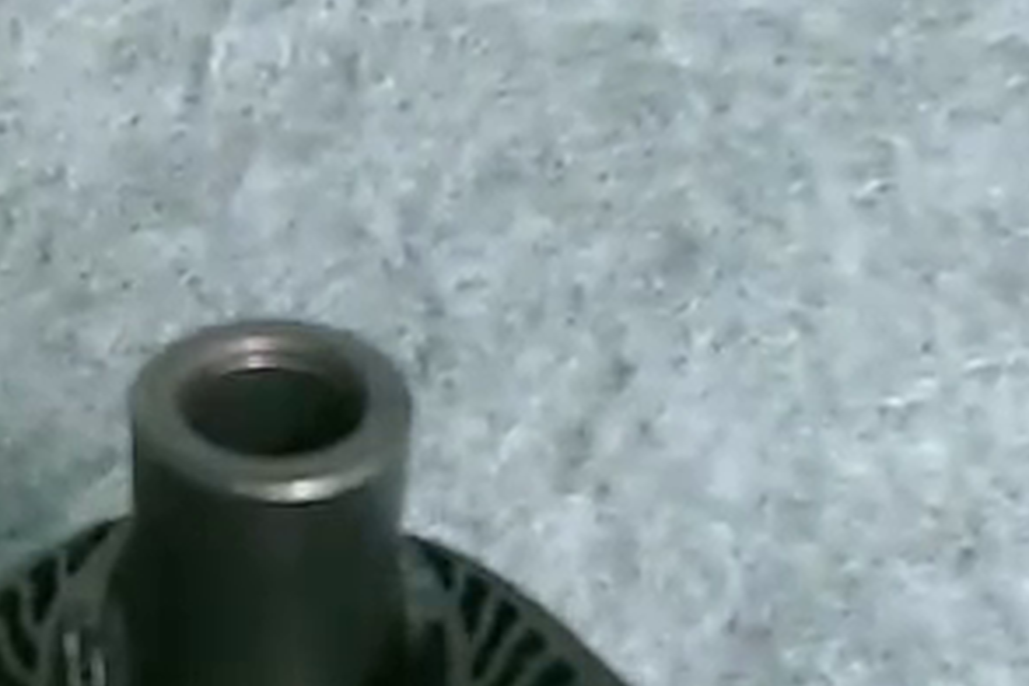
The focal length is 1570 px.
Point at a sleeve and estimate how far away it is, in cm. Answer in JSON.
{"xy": [264, 551], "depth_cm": 10.5}
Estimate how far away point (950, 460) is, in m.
0.165
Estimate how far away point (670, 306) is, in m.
0.177
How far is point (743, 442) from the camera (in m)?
0.169
